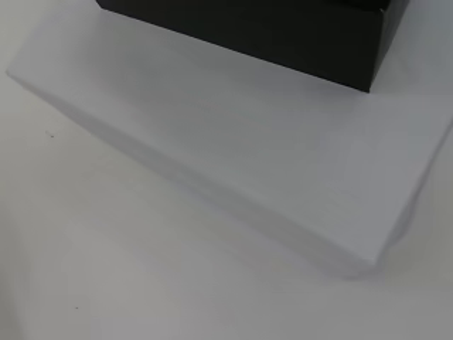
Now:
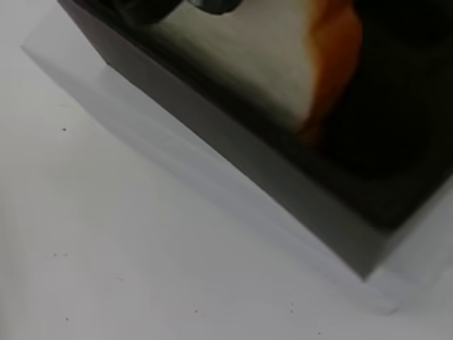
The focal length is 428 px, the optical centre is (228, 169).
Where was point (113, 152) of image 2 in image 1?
[101, 153]
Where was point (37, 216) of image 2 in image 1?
[38, 218]
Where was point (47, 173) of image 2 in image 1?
[41, 178]
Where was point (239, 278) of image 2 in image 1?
[227, 258]
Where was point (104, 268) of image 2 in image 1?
[106, 260]
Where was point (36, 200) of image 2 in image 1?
[35, 204]
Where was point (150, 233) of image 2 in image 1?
[144, 225]
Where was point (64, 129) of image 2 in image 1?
[52, 136]
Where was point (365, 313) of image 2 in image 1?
[337, 278]
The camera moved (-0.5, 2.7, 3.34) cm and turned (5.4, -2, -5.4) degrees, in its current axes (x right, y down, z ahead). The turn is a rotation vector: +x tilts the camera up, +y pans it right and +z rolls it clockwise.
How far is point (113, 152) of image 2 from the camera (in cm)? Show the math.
Same point in image 1: (101, 153)
Lens distortion: small
Without the rotation = (101, 153) rotated by (-5.4, 2, 5.4) degrees = (117, 182)
Parallax in y = 182 - 152 = 30 px
Pixels from centre = 182 - 169 = 13 px
Depth = (focal length * move down - pixels from centre * move ahead) / parallax = (428 * 2.7 - 13 * 3.34) / 30 = (1155.6 - 43.42) / 30 = 1112.18 / 30 = 37.1 cm
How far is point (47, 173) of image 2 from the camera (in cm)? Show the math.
Same point in image 1: (41, 178)
Lens distortion: small
Without the rotation = (41, 178) rotated by (-5.4, 2, 5.4) degrees = (56, 201)
Parallax in y = 201 - 173 = 28 px
Pixels from centre = 201 - 169 = 32 px
Depth = (focal length * move down - pixels from centre * move ahead) / parallax = (428 * 2.7 - 32 * 3.34) / 28 = (1155.6 - 106.88) / 28 = 1048.72 / 28 = 37.5 cm
